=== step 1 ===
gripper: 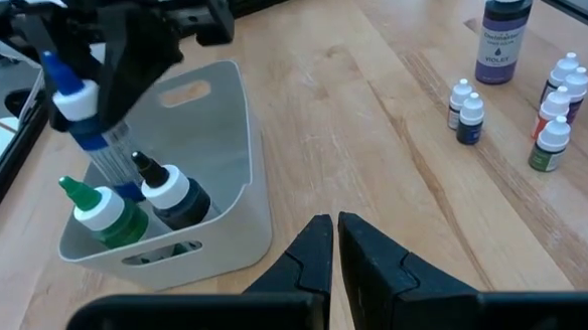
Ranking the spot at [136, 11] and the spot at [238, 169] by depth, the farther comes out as the spot at [238, 169].
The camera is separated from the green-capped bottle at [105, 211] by 219 millimetres.
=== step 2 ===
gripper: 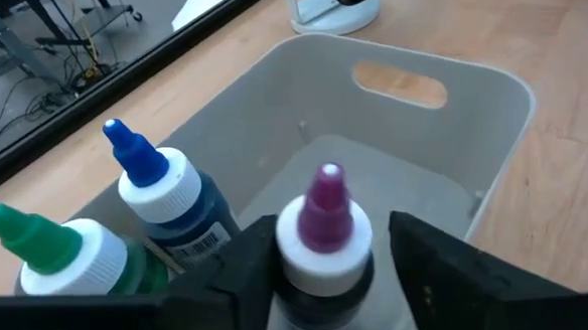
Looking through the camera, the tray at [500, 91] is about 148 millimetres away.
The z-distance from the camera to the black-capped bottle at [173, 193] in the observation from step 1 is 219 millimetres.
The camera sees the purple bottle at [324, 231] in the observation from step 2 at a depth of 82 millimetres.
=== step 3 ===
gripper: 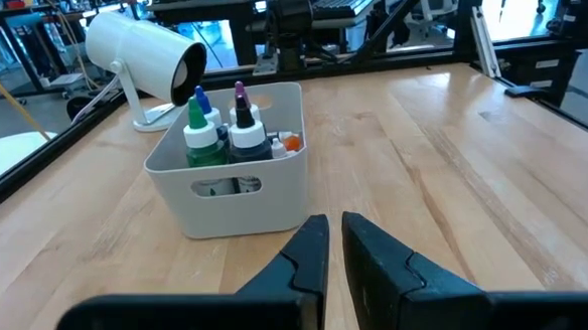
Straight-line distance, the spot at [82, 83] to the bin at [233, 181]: 4038 millimetres.
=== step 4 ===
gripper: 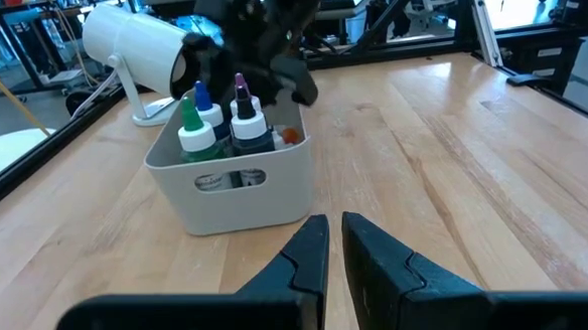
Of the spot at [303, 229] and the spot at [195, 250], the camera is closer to the spot at [303, 229].
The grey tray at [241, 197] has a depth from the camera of 283 millimetres.
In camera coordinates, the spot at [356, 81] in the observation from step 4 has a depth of 604 millimetres.
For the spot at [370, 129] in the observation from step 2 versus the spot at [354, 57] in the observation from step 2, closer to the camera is the spot at [354, 57] in the observation from step 2.
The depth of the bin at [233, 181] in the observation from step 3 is 285 millimetres.
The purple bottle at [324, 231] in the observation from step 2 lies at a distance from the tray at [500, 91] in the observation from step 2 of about 121 millimetres.
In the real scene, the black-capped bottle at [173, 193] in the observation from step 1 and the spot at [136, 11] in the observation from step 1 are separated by 123 millimetres, point to point.
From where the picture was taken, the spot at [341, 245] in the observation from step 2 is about 86 millimetres away.
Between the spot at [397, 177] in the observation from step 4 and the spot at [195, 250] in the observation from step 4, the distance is 212 millimetres.
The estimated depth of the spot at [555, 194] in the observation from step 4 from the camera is 289 millimetres.
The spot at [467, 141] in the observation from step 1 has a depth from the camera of 286 millimetres.
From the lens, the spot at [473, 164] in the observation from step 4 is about 343 millimetres away.
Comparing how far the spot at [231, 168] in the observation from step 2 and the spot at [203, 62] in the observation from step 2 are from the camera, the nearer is the spot at [231, 168] in the observation from step 2.
